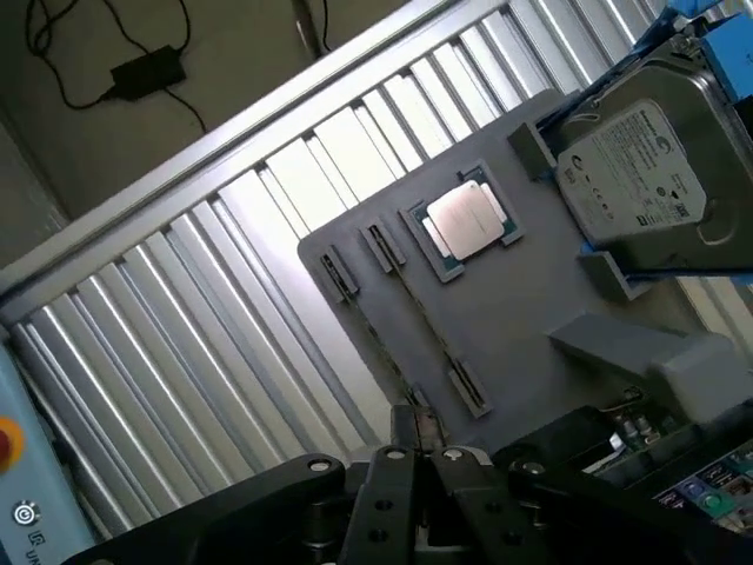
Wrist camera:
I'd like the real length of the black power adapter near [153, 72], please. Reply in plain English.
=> 20.0 cm or so.
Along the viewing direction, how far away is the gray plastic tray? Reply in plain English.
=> It's 31.5 cm away.
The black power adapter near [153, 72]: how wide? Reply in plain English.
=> About 9.4 cm.
